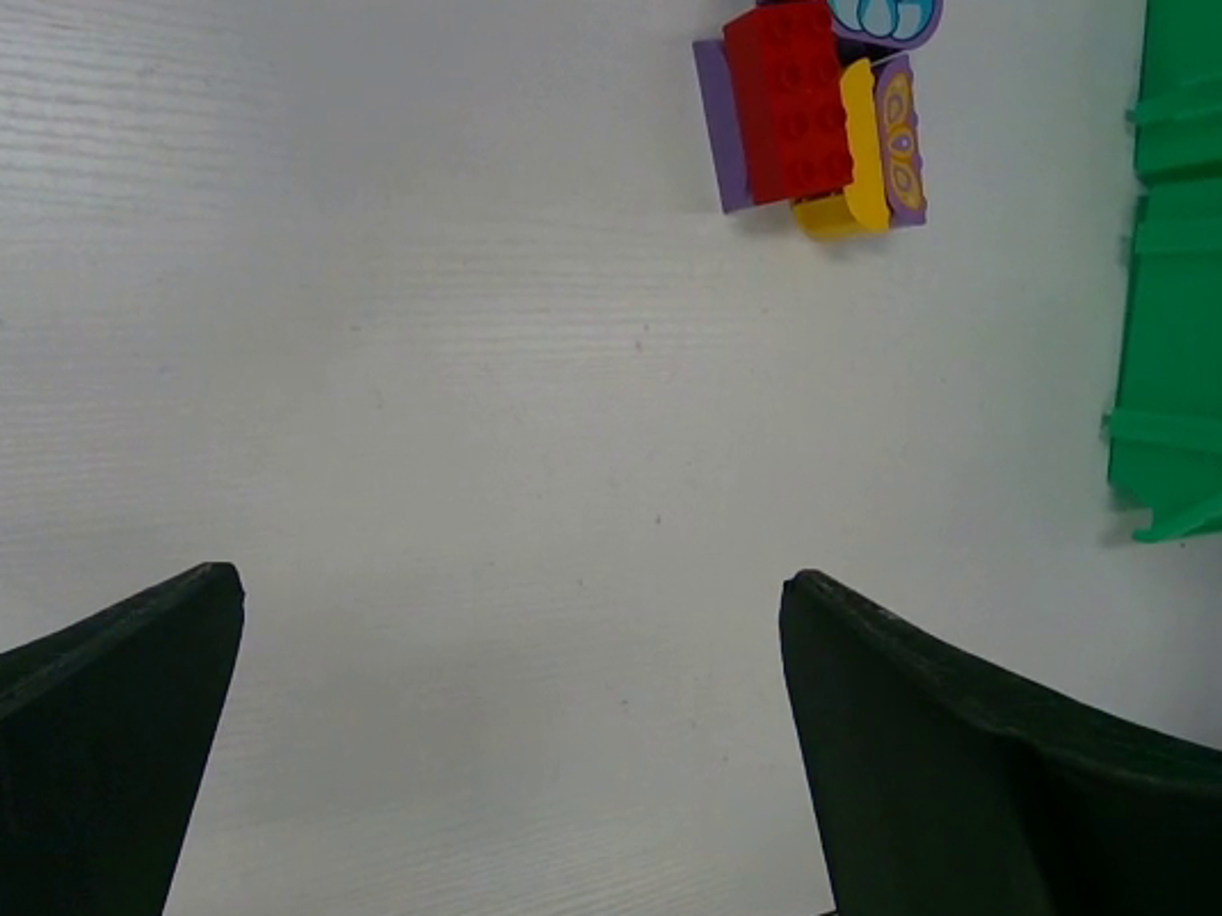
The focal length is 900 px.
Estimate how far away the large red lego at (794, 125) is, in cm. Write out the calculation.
Actual size ≈ 6.4 cm
Endpoints: (773, 4), (807, 198)
Apparent size = sqrt((807 - 773)^2 + (198 - 4)^2) = 197 px
Distance from the camera = focal length * actual size / apparent size = 900 * 6.4 / 197 = 29.2 cm
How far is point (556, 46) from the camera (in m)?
0.306
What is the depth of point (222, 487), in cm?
28.1
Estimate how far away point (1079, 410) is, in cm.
43.3
